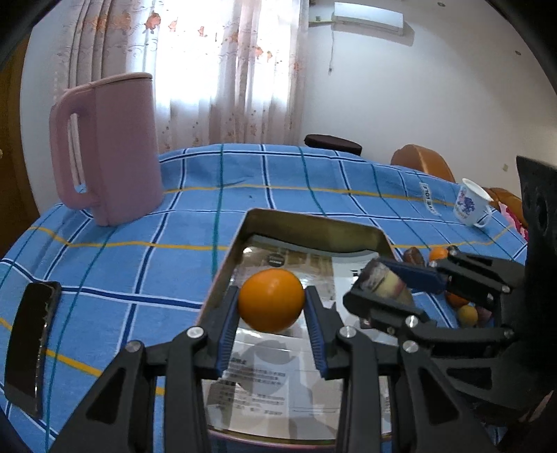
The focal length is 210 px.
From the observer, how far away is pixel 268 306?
0.098 m

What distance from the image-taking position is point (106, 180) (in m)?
0.215

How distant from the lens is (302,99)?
200.6 centimetres

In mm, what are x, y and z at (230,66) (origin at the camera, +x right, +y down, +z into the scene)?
(-255, -1049, 967)

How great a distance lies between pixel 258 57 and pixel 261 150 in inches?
57.36

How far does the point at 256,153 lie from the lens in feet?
1.238

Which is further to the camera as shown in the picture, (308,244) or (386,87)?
(386,87)

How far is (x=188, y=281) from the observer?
0.186 m

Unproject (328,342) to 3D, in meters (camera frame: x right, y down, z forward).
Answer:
(0.022, 0.040, 0.073)

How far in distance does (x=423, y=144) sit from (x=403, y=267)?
2644 mm

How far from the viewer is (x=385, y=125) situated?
193.9cm

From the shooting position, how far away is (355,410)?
41 millimetres

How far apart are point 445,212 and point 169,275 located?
576 millimetres

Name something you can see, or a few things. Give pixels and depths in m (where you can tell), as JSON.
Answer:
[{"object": "open metal tin", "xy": [313, 227], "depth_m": 0.223}, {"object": "phone", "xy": [31, 345]}, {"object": "pink jug", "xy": [108, 150], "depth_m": 0.198}, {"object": "white mug", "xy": [470, 206]}]

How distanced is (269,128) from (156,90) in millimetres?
1312

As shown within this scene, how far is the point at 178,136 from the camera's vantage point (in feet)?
3.252

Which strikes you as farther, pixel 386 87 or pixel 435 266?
pixel 386 87

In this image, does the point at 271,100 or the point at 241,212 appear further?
the point at 271,100
